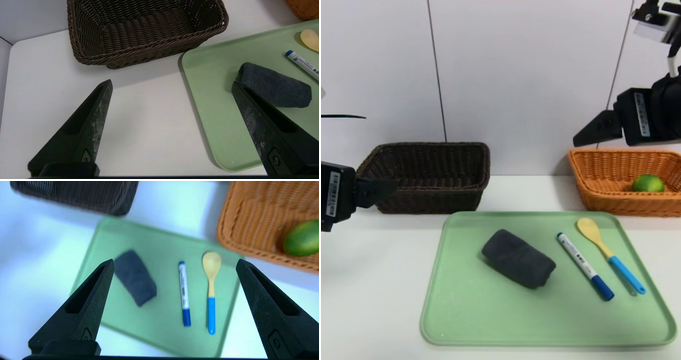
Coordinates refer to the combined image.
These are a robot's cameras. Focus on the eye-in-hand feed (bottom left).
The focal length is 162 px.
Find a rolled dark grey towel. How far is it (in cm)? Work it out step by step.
Position in the image: (136, 276)
Edges: (120, 255), (151, 298)
Apparent span = √((151 − 120)² + (298 − 255)²) = 53 px
True span ≈ 12.1 cm
Depth = focal length × true span ÷ apparent span = 162 × 12.1 ÷ 53 = 37.0 cm
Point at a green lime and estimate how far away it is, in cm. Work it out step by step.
Position in the image: (302, 241)
Edges: (301, 223), (301, 256)
Apparent span = 256 − 223 = 33 px
True span ≈ 6.7 cm
Depth = focal length × true span ÷ apparent span = 162 × 6.7 ÷ 33 = 32.9 cm
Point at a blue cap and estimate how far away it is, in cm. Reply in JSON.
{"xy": [187, 318], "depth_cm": 35.2}
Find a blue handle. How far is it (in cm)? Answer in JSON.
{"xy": [212, 314], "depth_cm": 34.4}
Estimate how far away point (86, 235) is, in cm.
44.1
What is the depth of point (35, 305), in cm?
42.5
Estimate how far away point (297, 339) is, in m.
0.061
